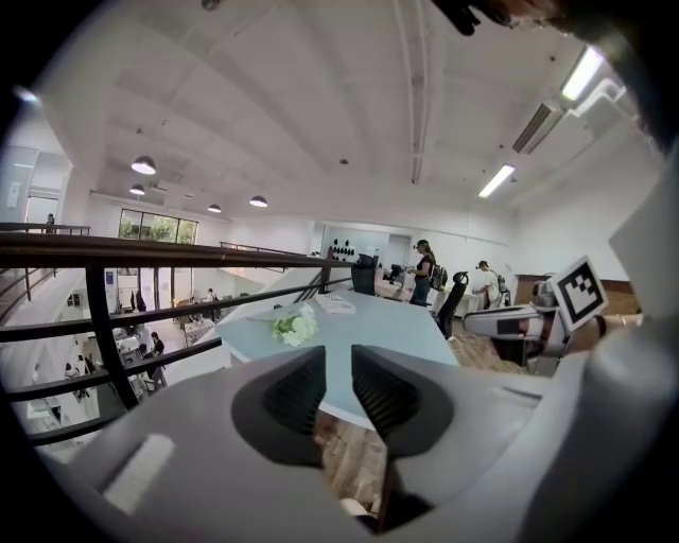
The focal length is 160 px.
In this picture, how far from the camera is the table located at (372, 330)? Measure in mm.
Approximately 676 millimetres.

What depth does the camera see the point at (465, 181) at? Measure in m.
Approximately 2.798 metres.

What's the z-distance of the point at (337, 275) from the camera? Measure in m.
Approximately 4.624 metres.

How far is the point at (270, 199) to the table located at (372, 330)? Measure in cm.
Approximately 549.1 centimetres.

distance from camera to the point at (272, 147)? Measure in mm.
Approximately 2985 millimetres.

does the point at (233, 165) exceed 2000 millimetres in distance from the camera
Yep.

